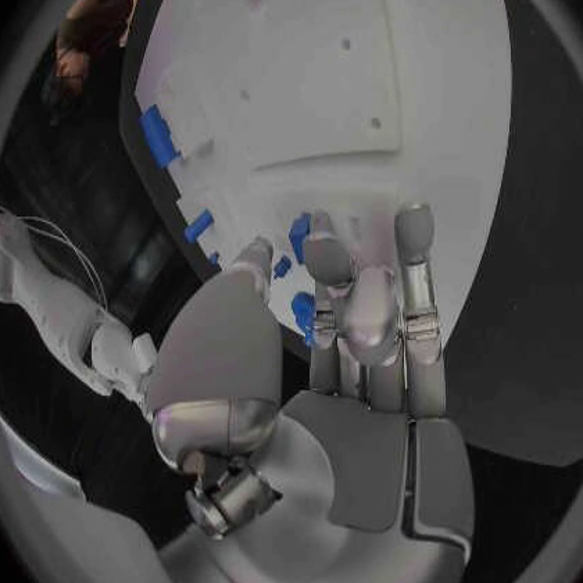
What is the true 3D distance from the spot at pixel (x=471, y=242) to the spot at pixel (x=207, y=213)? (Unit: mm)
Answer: 246 millimetres
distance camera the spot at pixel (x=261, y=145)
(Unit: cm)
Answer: 11.5 centimetres
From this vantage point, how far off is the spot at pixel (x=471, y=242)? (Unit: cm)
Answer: 7.1 centimetres
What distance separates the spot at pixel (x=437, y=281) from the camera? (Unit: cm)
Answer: 9.9 centimetres
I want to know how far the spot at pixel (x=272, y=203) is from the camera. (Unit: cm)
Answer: 14.3 centimetres
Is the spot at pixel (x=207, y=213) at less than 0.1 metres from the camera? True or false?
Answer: false
